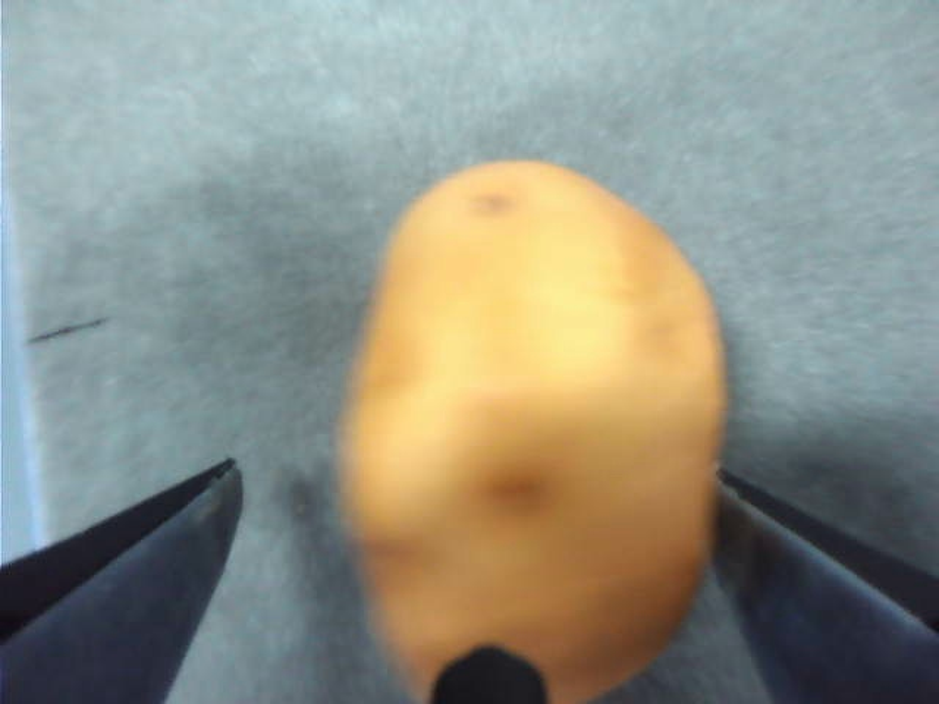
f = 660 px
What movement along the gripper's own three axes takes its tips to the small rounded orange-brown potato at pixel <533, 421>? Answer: 0.006 metres to the right, 0.029 metres up, 0.021 metres back.
